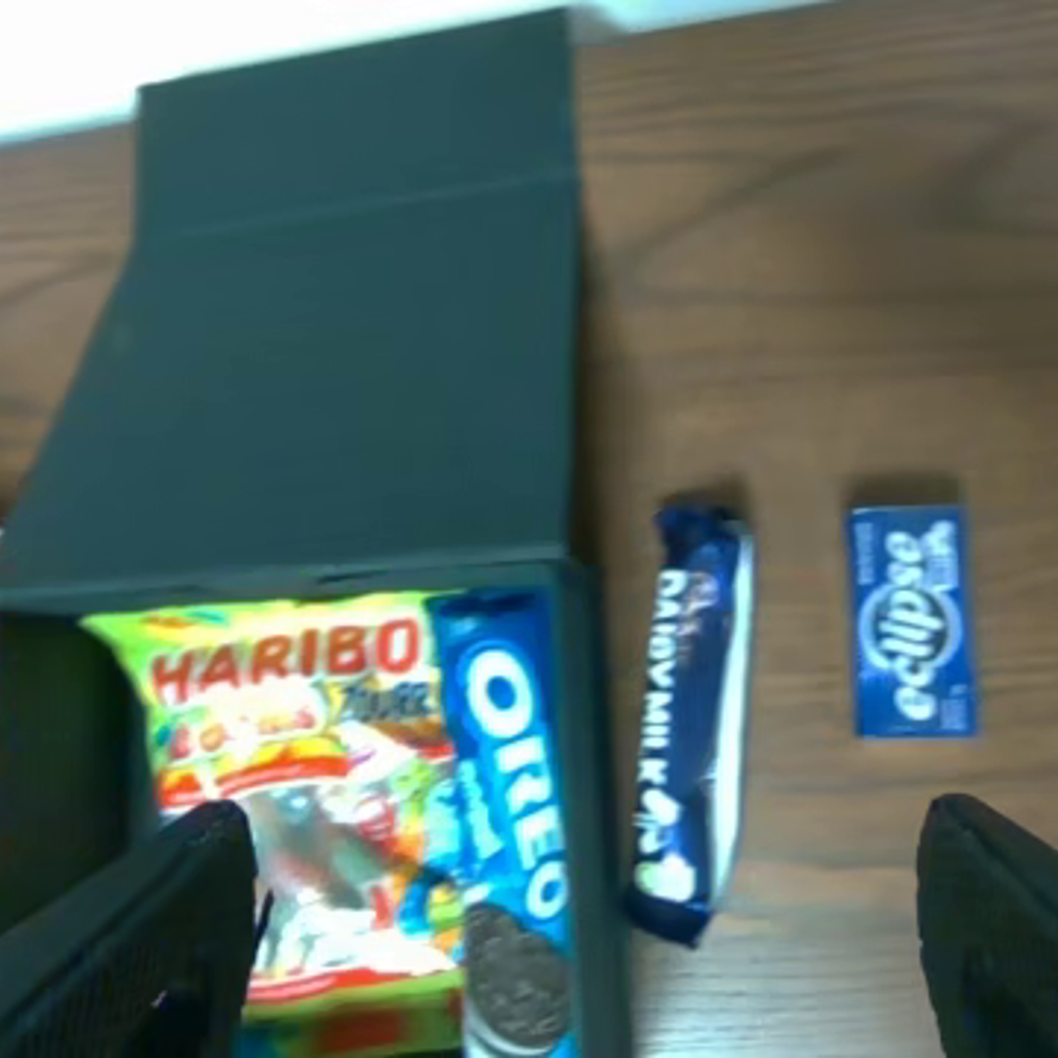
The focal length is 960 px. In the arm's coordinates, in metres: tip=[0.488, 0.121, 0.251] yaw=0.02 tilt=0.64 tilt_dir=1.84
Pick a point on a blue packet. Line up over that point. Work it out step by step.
Blue packet: pixel (689, 768)
Going straight down, the gripper lands at: (705, 759)
Error right in the picture ~ -0.005 m
Error up in the picture ~ -0.003 m
Picture right, in the arm's axes = (cos(yaw), sin(yaw)) = (cos(0.02), sin(0.02)) = (1.000, 0.020)
Picture up, in the arm's axes = (-sin(yaw), cos(yaw)) = (-0.020, 1.000)
Move = error right * picture right + error up * picture up = -0.005 * (1.000, 0.020) + (-0.003) * (-0.020, 1.000) = (-0.005, -0.003) m
New position = tip + move = (0.488, 0.121) + (-0.005, -0.003) = (0.483, 0.118) m
Distance to move = sqrt((-0.005)**2 + (-0.003)**2) = 0.006 m
Lined up before moving (within 0.02 m)? 0.006 < 0.02, so yes
